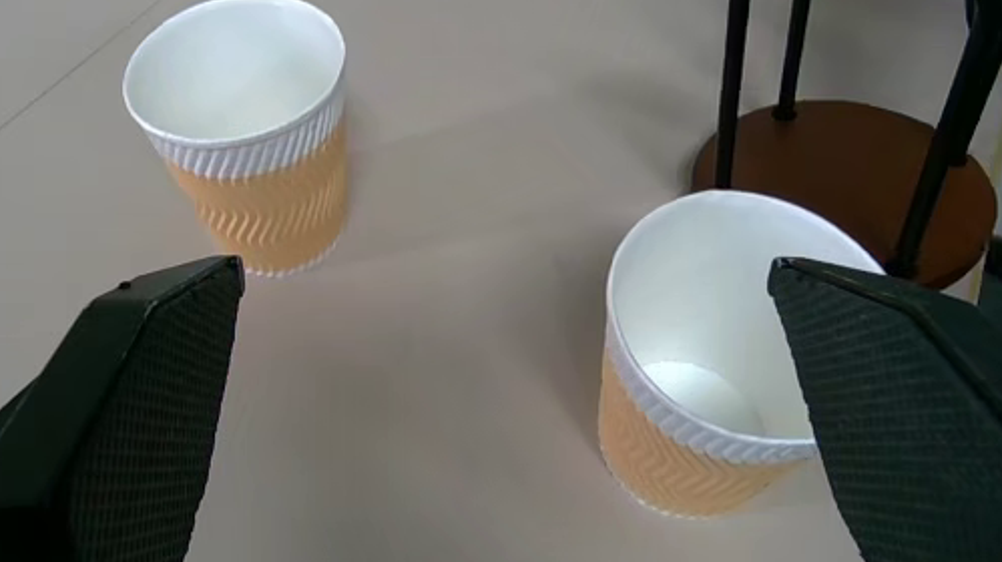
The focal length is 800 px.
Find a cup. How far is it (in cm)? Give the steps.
Location: (233, 87)
Edge pixels: (150, 136), (345, 133)
Size in the image = sqrt((345 - 150)^2 + (136 - 133)^2) = 195 px
Real size ≈ 6.5 cm
Depth = focal length * real size / size in the image = 800 * 6.5 / 195 = 26.7 cm
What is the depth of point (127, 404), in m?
0.07
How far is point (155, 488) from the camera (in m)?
0.07
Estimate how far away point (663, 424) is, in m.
0.19
